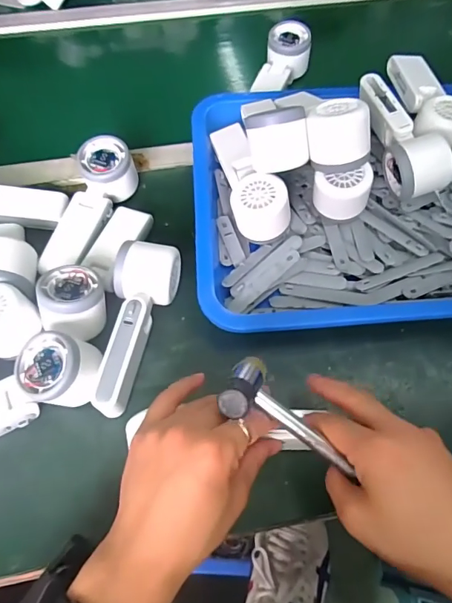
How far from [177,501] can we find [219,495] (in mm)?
27

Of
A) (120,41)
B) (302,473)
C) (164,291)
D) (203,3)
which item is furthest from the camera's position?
(120,41)

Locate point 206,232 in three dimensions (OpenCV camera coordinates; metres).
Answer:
(-0.020, -0.071, 0.456)

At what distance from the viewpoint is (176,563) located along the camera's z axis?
10.42 inches

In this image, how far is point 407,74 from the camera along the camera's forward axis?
54.0 cm

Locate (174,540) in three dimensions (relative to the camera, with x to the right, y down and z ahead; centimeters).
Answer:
(-3.0, 14.2, 26.4)

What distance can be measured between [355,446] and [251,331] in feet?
0.519

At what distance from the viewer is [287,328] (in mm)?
425

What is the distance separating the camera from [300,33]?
2.032ft

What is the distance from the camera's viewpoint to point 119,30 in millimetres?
911

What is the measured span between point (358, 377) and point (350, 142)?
0.226 metres

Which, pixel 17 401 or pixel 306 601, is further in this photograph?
pixel 306 601

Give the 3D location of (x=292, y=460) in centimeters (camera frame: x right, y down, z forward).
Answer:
(5.7, 13.5, 37.7)

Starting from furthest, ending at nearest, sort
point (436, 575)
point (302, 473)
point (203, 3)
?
point (203, 3) → point (302, 473) → point (436, 575)

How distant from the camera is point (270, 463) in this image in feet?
1.239

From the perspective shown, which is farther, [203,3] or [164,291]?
[203,3]

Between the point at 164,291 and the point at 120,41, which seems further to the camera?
the point at 120,41

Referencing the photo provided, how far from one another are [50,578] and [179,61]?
1.058 m

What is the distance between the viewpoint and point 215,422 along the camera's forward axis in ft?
0.960

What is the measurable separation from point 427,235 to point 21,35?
75.6 cm

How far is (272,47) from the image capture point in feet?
2.035

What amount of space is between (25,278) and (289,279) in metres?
0.257

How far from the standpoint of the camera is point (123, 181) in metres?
0.499
